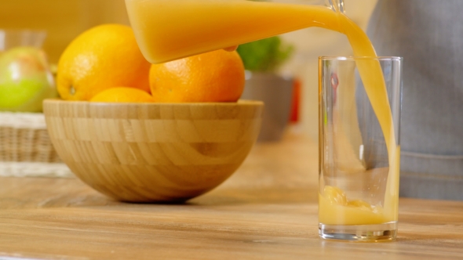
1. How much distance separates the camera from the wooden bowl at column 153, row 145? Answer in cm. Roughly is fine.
Somewhere near 79 cm.
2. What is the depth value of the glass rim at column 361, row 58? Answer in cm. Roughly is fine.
67 cm, roughly.
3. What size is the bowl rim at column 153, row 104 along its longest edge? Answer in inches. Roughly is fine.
Roughly 8 in.
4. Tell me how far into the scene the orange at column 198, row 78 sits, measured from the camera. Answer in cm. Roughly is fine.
The orange at column 198, row 78 sits about 80 cm away.
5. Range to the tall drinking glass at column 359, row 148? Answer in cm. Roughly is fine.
It's about 67 cm away.
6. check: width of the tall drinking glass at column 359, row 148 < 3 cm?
no
